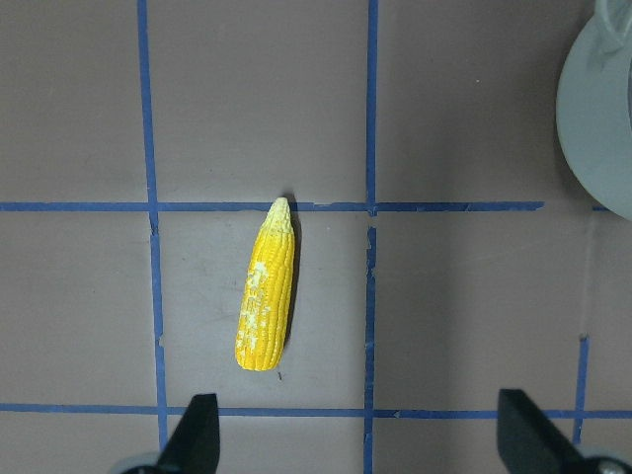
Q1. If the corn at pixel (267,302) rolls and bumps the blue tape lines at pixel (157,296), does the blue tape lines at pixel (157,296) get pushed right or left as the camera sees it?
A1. left

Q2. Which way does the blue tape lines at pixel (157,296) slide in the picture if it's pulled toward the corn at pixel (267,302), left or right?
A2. right

